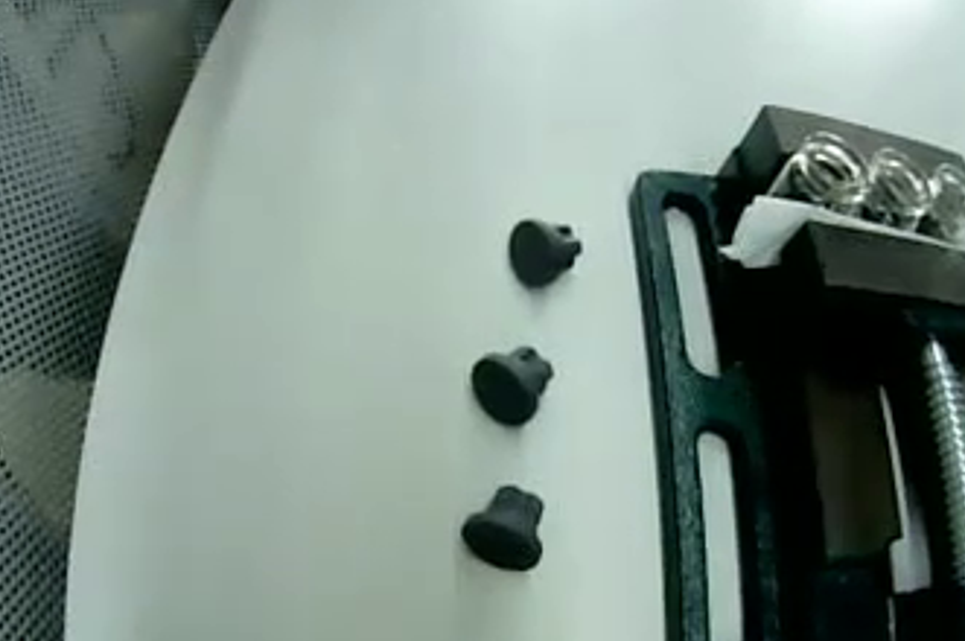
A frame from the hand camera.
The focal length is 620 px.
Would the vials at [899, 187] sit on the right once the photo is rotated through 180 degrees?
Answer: no
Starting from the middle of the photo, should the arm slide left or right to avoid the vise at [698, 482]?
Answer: left
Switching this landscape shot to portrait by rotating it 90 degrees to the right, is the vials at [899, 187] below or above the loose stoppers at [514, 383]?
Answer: below
